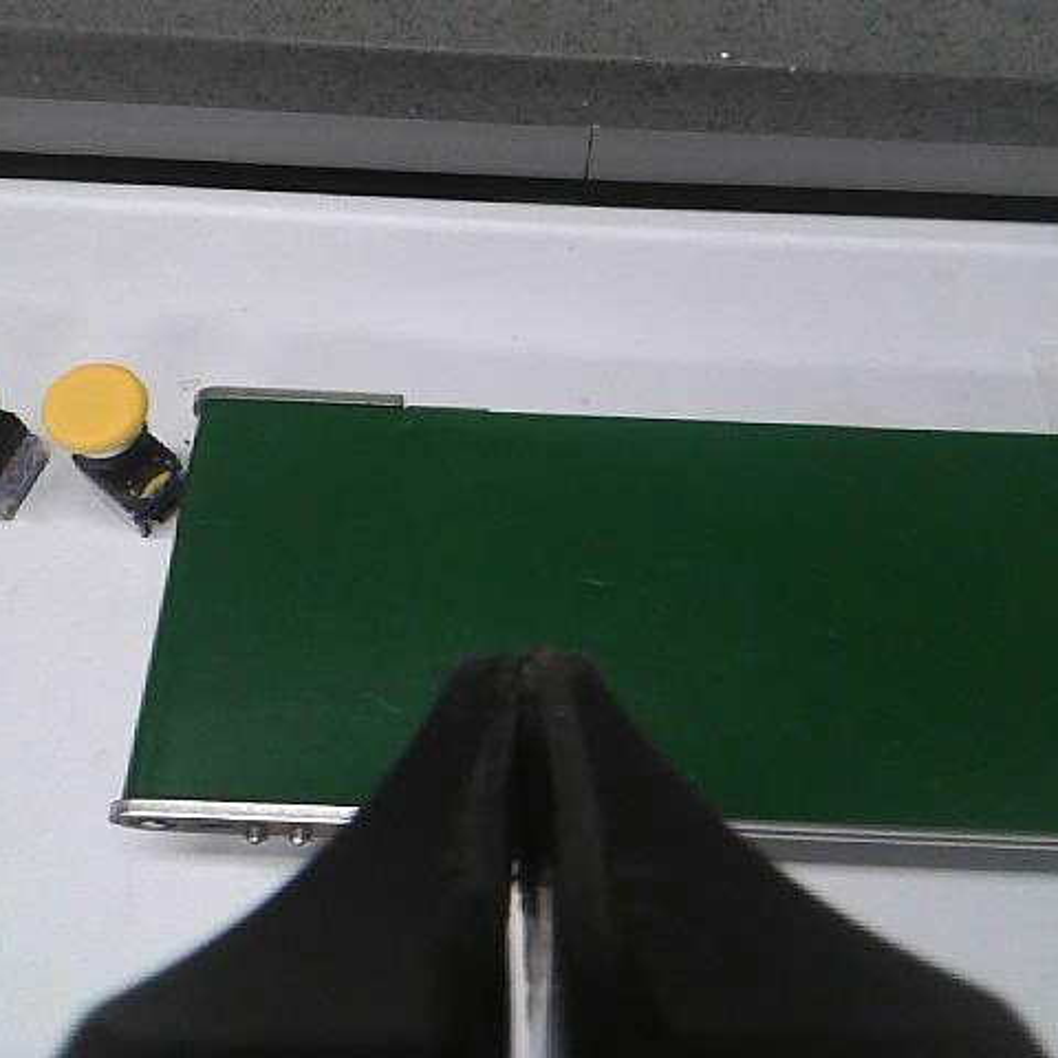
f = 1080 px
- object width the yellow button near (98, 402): 3.6 centimetres
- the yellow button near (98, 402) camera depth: 40.0 centimetres
